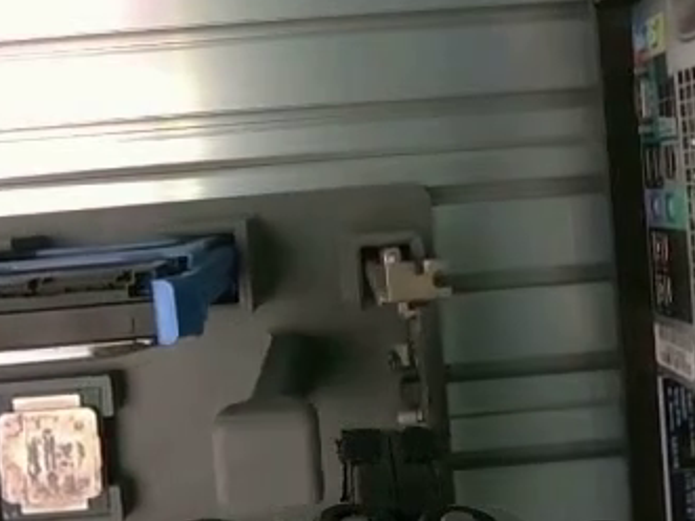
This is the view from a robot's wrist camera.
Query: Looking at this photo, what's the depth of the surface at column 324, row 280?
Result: Around 14.3 in
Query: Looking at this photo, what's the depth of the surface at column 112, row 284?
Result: Around 8.5 in
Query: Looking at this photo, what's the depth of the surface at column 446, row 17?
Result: Around 14.3 in
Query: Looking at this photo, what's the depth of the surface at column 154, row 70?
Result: Around 14.3 in
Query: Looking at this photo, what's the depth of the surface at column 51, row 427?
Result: Around 13.8 in
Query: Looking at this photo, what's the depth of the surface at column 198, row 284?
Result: Around 8.6 in
